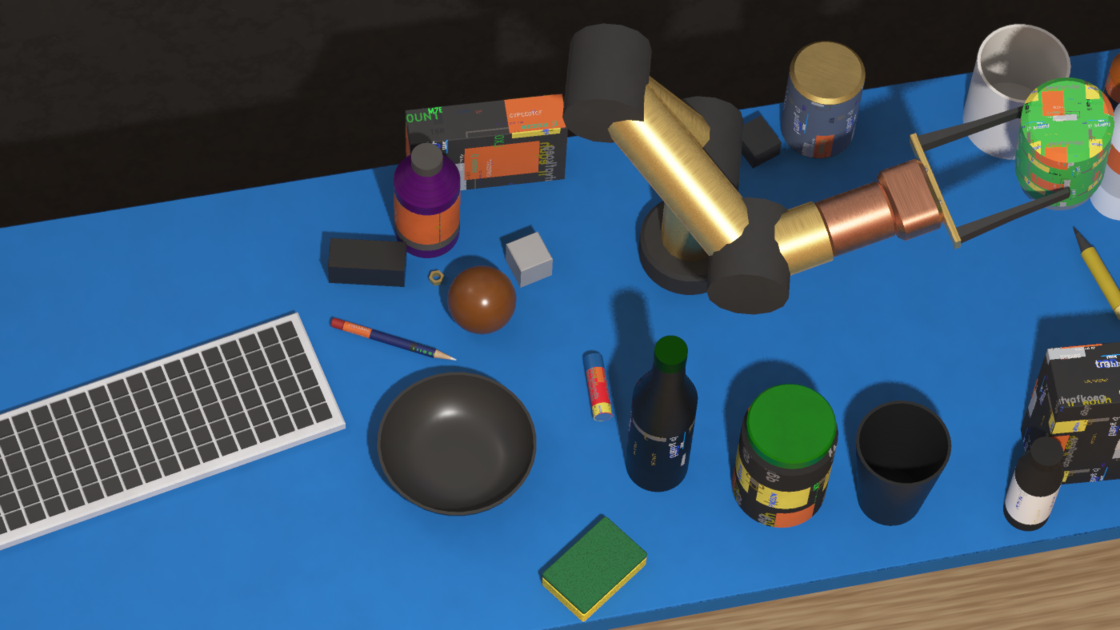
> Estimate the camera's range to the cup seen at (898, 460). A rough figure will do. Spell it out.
three hundred twenty-four centimetres
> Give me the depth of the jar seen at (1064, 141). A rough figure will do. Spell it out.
three hundred seven centimetres
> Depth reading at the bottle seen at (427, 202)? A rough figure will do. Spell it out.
three hundred twenty-six centimetres
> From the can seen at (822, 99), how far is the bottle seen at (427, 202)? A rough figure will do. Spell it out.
forty centimetres
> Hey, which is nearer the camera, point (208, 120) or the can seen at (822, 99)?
the can seen at (822, 99)
